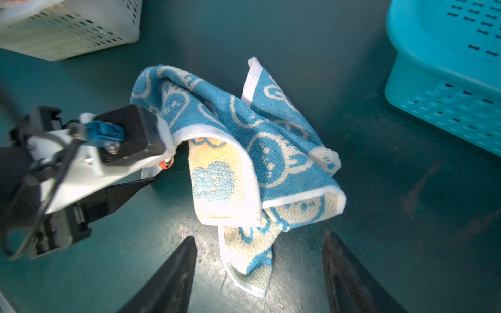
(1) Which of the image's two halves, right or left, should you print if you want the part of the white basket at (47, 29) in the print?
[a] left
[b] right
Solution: a
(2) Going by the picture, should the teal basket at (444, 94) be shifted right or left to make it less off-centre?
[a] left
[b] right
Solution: a
